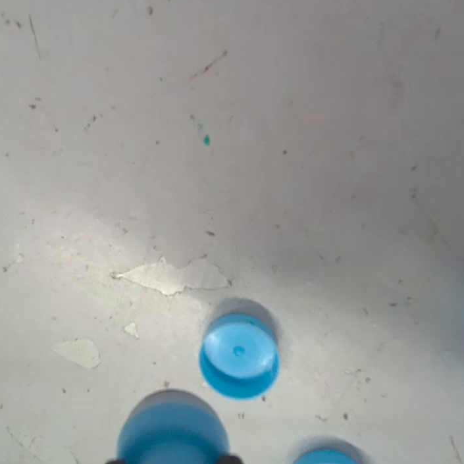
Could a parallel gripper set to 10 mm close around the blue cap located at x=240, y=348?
nope
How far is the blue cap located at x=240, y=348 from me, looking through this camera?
147 mm
